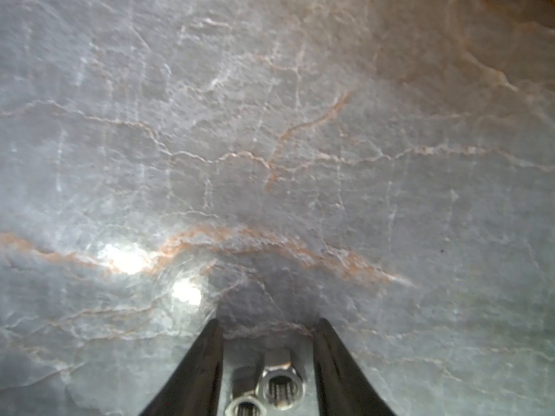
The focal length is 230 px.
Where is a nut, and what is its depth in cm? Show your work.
Pixel: (282, 386)
Edge pixels: (259, 374), (305, 384)
Apparent size = sqrt((305 - 259)**2 + (384 - 374)**2) = 47 px
Actual size ~ 1.8 cm
Distance from the camera = focal length * actual size / apparent size = 230 * 1.8 / 47 = 8.8 cm
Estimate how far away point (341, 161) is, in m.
0.09
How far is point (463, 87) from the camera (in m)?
0.08
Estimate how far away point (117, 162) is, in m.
0.09
